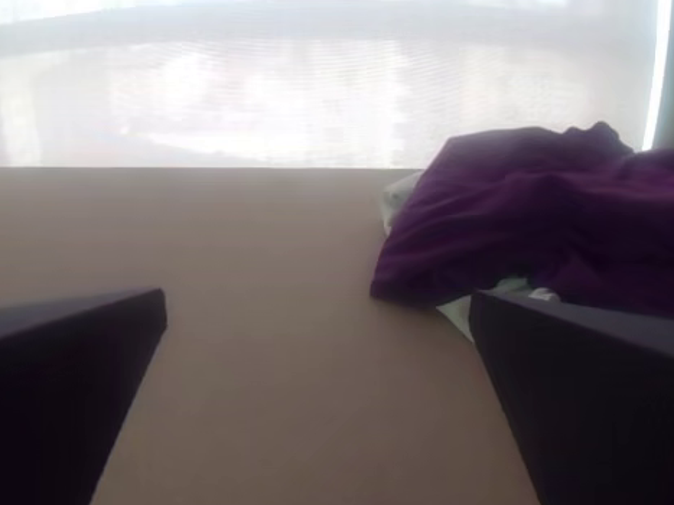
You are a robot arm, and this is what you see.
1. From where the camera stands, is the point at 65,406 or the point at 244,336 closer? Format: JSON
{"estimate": "point at 65,406"}
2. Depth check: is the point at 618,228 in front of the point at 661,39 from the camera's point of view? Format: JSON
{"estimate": true}
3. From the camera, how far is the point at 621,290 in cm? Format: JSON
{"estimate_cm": 25.0}
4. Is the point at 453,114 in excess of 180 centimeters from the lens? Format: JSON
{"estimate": false}
